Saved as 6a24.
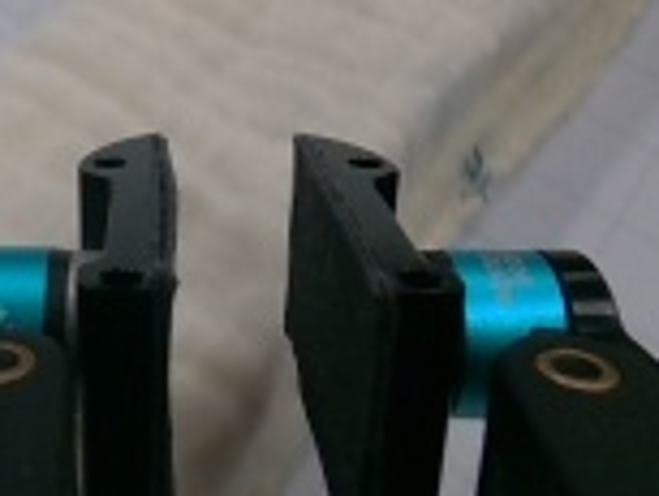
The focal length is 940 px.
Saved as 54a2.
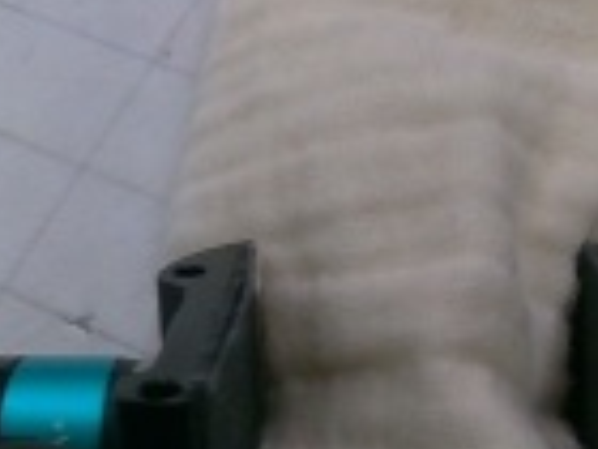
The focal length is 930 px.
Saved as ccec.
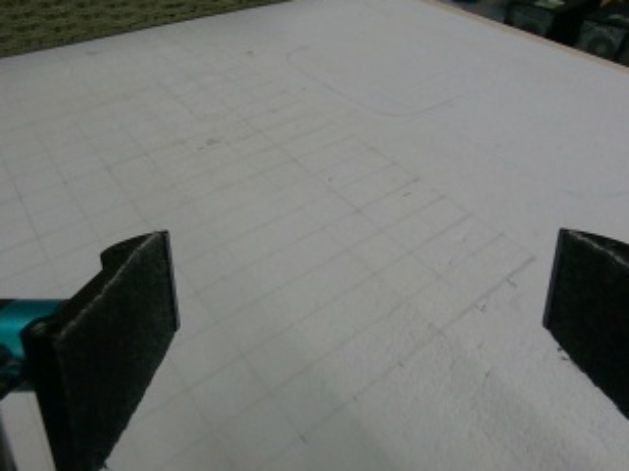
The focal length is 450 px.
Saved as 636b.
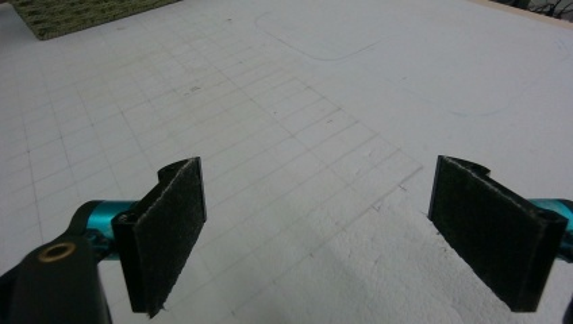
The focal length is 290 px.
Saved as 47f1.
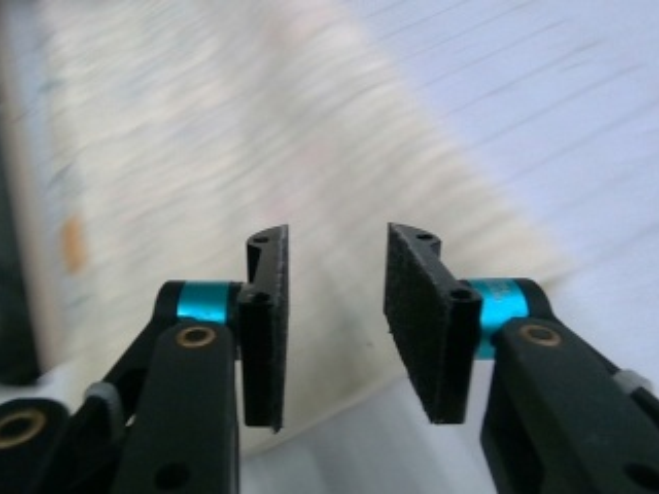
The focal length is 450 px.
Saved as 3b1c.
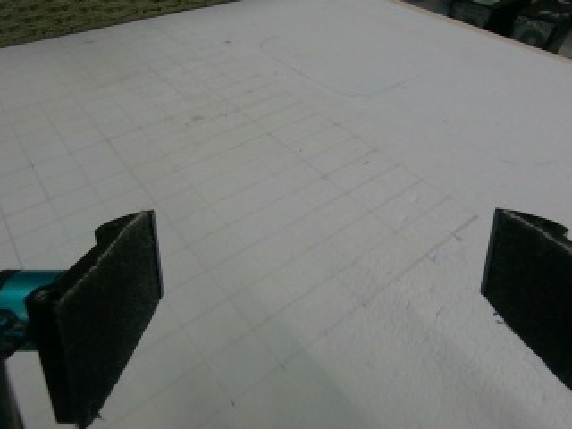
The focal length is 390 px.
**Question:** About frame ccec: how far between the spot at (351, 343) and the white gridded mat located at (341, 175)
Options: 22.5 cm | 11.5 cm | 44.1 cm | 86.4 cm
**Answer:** 11.5 cm

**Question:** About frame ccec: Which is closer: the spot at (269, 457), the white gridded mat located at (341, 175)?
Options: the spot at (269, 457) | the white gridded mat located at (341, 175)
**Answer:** the spot at (269, 457)

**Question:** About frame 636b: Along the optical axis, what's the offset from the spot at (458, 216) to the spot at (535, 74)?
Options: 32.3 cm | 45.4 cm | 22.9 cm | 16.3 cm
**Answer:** 16.3 cm

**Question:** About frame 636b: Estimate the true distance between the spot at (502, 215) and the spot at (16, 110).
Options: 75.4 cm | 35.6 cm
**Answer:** 35.6 cm

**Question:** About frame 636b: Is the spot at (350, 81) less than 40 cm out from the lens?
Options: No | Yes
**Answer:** Yes

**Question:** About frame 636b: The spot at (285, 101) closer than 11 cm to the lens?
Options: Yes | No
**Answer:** No

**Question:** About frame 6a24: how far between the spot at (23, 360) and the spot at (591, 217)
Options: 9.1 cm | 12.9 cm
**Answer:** 12.9 cm

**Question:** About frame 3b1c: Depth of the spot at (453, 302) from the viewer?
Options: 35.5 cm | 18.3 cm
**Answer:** 18.3 cm

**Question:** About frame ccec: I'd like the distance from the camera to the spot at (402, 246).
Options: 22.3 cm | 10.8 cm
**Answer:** 22.3 cm

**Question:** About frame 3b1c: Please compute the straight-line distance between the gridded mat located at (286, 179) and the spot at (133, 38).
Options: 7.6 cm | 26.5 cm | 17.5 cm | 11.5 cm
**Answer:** 26.5 cm

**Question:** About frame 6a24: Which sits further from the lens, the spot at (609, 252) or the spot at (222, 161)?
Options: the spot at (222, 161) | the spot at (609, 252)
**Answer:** the spot at (609, 252)

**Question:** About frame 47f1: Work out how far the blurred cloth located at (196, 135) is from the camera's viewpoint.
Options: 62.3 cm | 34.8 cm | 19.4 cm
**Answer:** 19.4 cm

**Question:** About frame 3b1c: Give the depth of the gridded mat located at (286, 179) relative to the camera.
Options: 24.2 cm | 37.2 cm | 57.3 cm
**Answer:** 24.2 cm

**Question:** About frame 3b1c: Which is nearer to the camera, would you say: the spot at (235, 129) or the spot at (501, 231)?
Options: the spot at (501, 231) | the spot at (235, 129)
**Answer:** the spot at (501, 231)

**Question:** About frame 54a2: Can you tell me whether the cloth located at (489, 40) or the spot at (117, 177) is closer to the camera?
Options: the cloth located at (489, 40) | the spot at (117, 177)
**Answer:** the cloth located at (489, 40)

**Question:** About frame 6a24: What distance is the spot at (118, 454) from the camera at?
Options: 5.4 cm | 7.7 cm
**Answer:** 7.7 cm

